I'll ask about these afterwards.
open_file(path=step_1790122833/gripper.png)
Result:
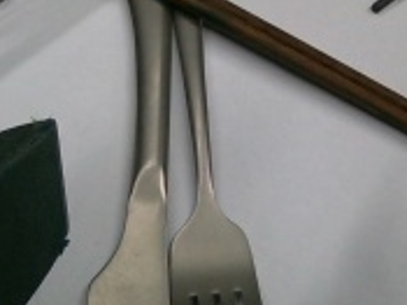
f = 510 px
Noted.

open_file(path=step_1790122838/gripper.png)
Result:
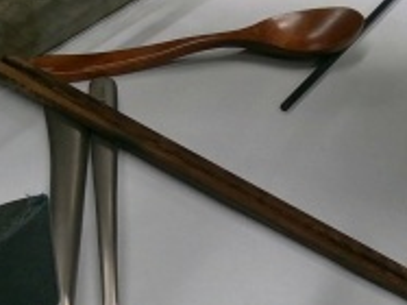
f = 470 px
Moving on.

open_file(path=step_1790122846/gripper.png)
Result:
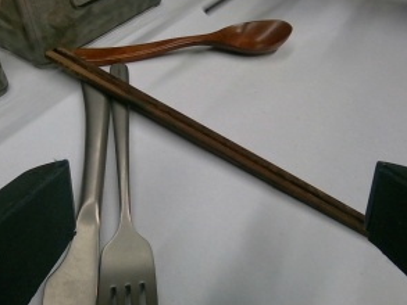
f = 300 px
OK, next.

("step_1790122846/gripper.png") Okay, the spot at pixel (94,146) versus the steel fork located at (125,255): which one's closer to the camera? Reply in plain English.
The nearer to the camera, of the spot at pixel (94,146) and the steel fork located at (125,255), is the steel fork located at (125,255).
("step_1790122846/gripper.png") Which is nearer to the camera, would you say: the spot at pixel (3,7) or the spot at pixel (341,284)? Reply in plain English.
Comparing the spot at pixel (3,7) with the spot at pixel (341,284), the nearer to the camera is the spot at pixel (341,284).
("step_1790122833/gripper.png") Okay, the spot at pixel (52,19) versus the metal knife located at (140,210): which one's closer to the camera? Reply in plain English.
Of the metal knife located at (140,210) and the spot at pixel (52,19), the one nearer the lens is the metal knife located at (140,210).
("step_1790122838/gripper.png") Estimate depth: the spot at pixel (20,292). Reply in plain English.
The distance between the lens and the spot at pixel (20,292) is 8 cm.
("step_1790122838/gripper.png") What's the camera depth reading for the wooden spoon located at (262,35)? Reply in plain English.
The distance between the lens and the wooden spoon located at (262,35) is 26 cm.
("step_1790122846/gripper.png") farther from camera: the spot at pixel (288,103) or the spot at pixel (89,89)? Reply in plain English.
Given the spot at pixel (288,103) and the spot at pixel (89,89), the farther one from the lens is the spot at pixel (288,103).
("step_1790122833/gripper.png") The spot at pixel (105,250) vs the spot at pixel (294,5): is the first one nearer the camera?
yes
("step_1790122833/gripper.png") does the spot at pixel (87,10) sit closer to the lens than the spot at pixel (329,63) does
no
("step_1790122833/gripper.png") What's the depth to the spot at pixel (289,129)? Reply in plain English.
The spot at pixel (289,129) lies at roughly 18 cm from the camera.
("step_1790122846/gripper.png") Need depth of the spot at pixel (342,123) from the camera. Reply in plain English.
Relative to the camera, the spot at pixel (342,123) sits at a depth of 22 cm.
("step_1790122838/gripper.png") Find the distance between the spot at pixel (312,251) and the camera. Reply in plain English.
The spot at pixel (312,251) lies at roughly 18 cm from the camera.
